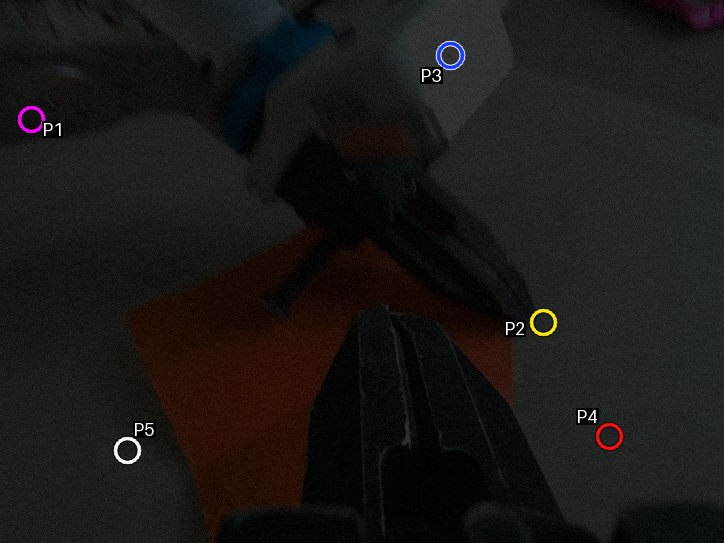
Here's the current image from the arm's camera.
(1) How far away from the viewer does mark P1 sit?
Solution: ~0.158 meters.
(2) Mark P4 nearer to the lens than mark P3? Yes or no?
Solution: No.
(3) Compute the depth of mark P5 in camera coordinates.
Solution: ~0.156 meters.
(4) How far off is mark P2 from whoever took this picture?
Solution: ~0.185 meters.
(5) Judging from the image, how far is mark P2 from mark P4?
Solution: ~0.050 meters.
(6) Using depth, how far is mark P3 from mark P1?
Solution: ~0.151 meters.
